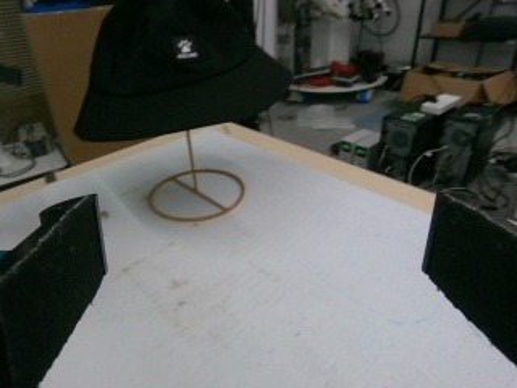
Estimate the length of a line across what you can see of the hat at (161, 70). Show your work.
Physical size ≈ 25.5 cm
Edges: (91, 70), (286, 70)
Apparent size = 286 - 91 = 195 px
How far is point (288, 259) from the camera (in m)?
0.432
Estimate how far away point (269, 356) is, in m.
0.322
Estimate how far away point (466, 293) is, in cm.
7.5
